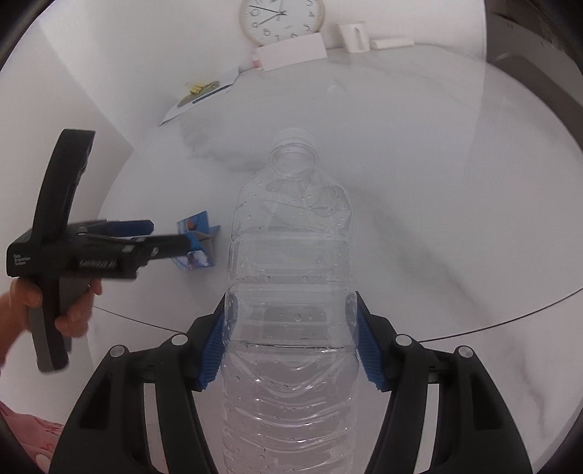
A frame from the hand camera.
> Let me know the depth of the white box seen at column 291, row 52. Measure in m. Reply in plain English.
The distance between the camera and the white box seen at column 291, row 52 comes out to 0.478 m.
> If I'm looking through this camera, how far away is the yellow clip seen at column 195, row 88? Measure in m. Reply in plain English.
From the look of it, the yellow clip seen at column 195, row 88 is 0.609 m from the camera.
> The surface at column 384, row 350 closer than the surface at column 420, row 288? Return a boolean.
true
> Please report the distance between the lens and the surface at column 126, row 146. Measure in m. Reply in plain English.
The depth of the surface at column 126, row 146 is 0.866 m.
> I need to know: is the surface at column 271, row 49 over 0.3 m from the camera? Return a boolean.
true
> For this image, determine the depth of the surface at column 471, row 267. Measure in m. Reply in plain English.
Seen from the camera, the surface at column 471, row 267 lies at a depth of 0.158 m.
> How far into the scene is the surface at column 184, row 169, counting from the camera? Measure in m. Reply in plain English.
The depth at the surface at column 184, row 169 is 0.379 m.
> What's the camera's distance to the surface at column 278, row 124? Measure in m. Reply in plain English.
The surface at column 278, row 124 lies at roughly 0.349 m from the camera.
